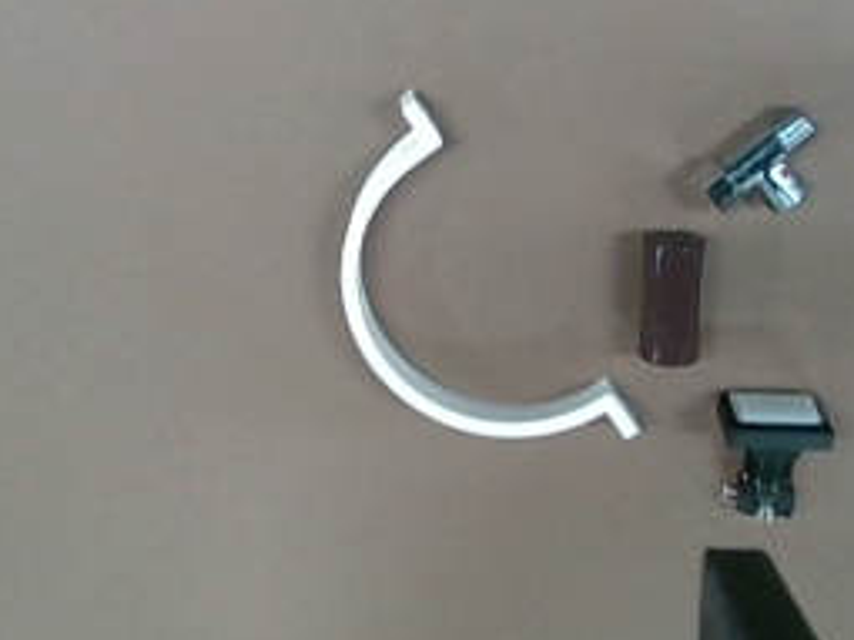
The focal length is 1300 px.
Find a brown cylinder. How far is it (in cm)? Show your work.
Location: (668, 249)
Edge pixels: (669, 366), (675, 233)
Span in pixels = sqrt((675 - 669)**2 + (366 - 233)**2) = 133 px
True span ~ 6.4 cm
Depth = focal length * true span / span in pixels = 1300 * 6.4 / 133 = 62.6 cm
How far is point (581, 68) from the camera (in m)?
0.62
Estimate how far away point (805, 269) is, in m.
0.64
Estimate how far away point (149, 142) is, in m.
0.64
